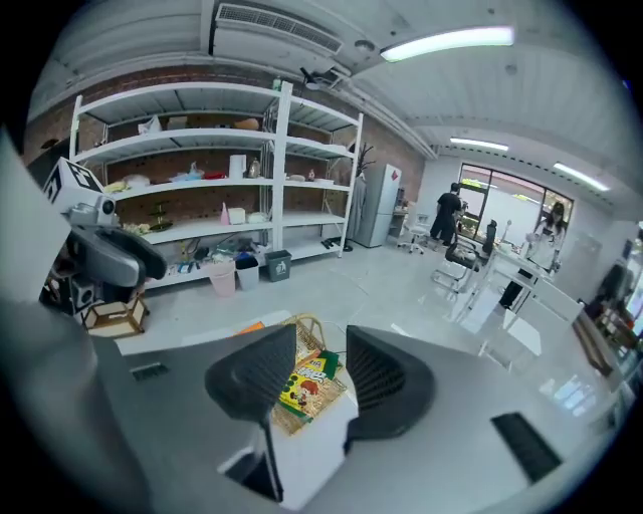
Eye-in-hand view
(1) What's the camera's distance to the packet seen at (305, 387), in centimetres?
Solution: Approximately 23.1 cm
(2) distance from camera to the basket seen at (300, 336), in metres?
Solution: Approximately 0.388 m
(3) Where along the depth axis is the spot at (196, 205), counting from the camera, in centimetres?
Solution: Approximately 146.0 cm
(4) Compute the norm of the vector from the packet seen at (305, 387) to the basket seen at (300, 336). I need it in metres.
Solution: Approximately 0.161 m
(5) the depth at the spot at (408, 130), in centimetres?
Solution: Approximately 231.4 cm
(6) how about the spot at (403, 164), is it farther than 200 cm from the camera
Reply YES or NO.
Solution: YES
